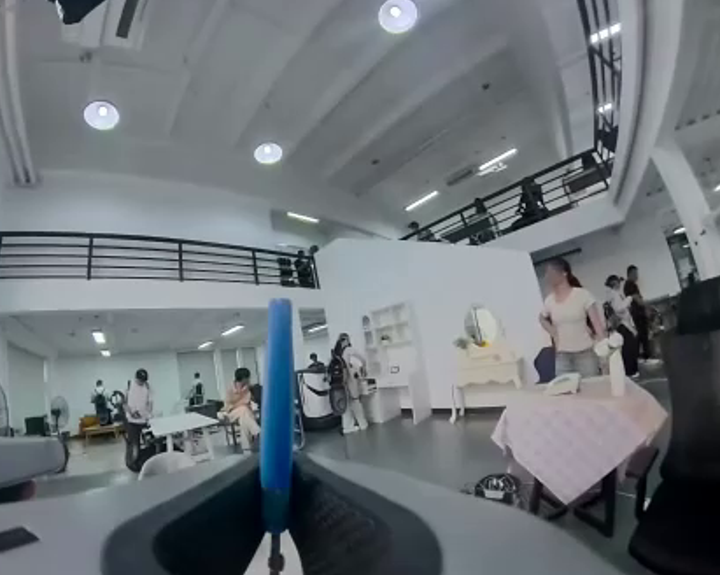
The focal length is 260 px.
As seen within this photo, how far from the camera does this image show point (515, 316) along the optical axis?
10.936 feet

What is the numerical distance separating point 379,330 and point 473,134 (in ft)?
15.396

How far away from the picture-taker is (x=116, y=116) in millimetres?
2304

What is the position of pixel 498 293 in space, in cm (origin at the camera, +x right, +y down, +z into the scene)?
(184.0, 4.8, 350.1)

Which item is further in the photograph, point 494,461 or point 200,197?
point 200,197

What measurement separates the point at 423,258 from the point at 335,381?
225.4 cm

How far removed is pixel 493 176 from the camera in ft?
20.790

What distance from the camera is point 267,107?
4212mm

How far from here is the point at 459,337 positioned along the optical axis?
3.696 meters

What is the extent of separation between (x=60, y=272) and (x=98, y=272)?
58.0 cm

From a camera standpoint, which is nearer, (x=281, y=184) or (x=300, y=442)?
(x=300, y=442)

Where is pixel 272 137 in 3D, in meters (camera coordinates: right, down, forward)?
(-1.596, -3.067, 4.823)

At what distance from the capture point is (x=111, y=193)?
304.8 centimetres

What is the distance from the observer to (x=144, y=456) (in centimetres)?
150.8

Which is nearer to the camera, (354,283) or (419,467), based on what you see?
(419,467)

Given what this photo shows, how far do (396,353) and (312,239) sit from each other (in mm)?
3735

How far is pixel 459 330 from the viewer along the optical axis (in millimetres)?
3710
